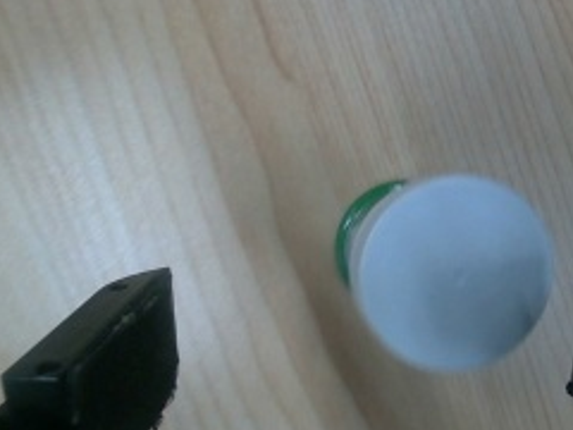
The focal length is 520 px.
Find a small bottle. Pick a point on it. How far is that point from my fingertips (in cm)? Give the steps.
Where the fingertips would meet: at (364, 307), depth ≈ 11.2 cm
Small bottle: at (450, 271), depth ≈ 10.2 cm
Ahead = object depth - fingertip depth = 10.2 - 11.2 = -1.0 cm
Right of the fingertips ≈ 1.6 cm
Down from the fingertips ≈ -0.8 cm
Total distance = √(ahead² + right² + down²) = √((-1.0)² + 1.6² + (-0.8)²) = 2.0 cm
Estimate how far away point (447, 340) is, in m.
0.104
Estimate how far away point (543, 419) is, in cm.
17.1
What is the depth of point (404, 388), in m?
0.166
